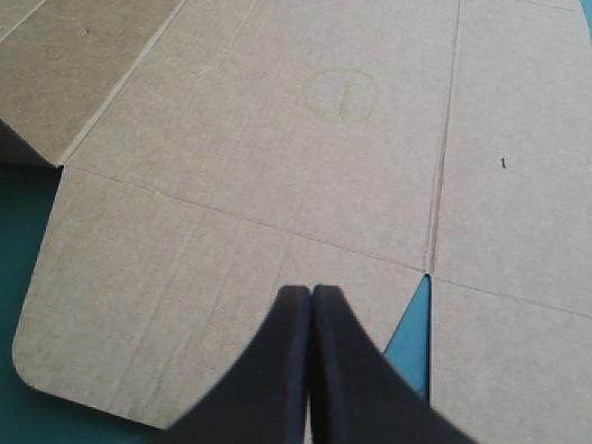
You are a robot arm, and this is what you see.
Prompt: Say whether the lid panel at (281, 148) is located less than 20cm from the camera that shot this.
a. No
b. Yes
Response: a

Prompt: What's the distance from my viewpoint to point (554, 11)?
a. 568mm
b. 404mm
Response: b

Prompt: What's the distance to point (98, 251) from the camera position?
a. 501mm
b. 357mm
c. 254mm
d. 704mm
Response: c

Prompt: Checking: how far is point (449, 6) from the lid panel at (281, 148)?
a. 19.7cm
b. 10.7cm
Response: a

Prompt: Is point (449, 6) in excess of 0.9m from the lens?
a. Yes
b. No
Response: b

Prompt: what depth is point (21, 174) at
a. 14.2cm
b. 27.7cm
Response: b

